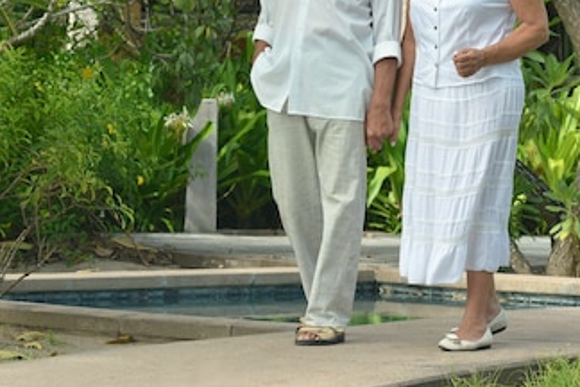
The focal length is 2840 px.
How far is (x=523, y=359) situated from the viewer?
1007cm

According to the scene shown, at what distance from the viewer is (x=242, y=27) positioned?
2476 centimetres

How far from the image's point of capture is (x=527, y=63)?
23.1m

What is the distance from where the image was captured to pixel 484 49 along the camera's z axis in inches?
400

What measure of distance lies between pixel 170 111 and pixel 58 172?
1116 centimetres

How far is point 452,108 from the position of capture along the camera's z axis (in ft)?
34.0

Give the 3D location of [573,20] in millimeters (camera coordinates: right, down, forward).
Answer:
(1538, -936, 15388)

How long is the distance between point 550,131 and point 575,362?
8.61 metres

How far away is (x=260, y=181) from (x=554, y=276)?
26.0 ft

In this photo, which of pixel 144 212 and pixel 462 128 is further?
pixel 144 212

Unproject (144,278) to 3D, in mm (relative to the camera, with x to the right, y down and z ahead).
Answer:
(-808, 471, 15706)

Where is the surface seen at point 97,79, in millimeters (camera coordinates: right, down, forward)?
(-1363, -805, 20070)

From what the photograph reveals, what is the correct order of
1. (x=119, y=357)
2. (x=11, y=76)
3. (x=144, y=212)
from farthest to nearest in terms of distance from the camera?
(x=144, y=212) > (x=11, y=76) > (x=119, y=357)

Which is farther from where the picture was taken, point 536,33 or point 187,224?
point 187,224

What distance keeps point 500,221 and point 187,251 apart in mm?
8676

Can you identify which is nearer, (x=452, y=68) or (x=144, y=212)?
(x=452, y=68)

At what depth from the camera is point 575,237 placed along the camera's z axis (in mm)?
16440

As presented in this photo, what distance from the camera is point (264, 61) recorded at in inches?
425

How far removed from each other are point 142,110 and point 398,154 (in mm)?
2139

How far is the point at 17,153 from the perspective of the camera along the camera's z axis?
1586cm

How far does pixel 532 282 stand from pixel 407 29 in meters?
5.15

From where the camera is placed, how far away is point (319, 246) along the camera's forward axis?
11041mm

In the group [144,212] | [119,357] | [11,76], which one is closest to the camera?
[119,357]
